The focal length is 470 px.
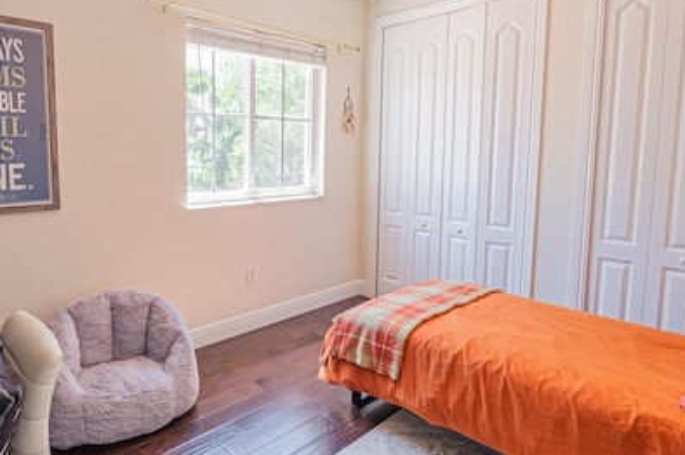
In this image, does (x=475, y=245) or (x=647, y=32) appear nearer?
(x=647, y=32)

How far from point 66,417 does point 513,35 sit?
342 centimetres

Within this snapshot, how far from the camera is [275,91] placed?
11.1ft

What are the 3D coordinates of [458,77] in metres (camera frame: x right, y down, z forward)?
(0.83, -1.13, 3.53)

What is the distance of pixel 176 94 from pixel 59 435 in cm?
187

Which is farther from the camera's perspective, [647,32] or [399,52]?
[399,52]

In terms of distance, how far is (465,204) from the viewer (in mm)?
3629

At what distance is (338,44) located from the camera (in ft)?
12.0

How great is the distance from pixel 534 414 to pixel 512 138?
201cm

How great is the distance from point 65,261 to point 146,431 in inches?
38.5

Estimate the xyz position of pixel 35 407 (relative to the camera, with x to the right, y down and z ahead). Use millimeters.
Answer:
(-813, 474, 1171)

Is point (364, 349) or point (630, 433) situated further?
point (364, 349)

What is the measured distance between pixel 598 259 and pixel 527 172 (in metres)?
0.67

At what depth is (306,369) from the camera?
2.94 metres

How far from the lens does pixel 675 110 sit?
2.82 m

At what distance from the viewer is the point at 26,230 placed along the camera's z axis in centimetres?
218

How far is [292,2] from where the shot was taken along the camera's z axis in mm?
3277

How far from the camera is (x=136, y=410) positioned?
2.07 m

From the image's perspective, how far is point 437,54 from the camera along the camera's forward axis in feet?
11.8

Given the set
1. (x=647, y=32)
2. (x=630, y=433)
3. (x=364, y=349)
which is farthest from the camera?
(x=647, y=32)

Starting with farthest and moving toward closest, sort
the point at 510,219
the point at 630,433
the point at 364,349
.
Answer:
the point at 510,219 → the point at 364,349 → the point at 630,433

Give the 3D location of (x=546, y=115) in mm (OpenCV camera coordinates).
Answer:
(1301, -749, 3223)

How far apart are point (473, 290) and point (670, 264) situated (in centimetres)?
109
